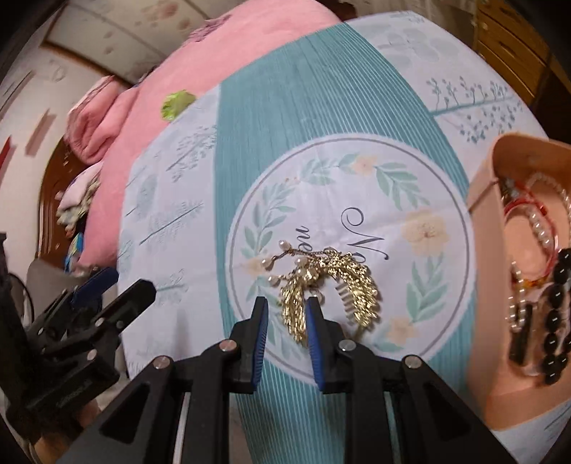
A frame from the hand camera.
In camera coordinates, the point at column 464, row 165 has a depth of 4.7 inches.
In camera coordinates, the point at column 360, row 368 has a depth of 2.4 inches.
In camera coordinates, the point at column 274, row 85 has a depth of 9.2 inches.
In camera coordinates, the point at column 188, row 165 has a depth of 10.7 inches.
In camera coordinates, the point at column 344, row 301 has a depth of 5.6 inches.
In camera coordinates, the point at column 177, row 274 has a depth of 9.1 inches.
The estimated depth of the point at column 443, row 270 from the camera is 4.6 inches.
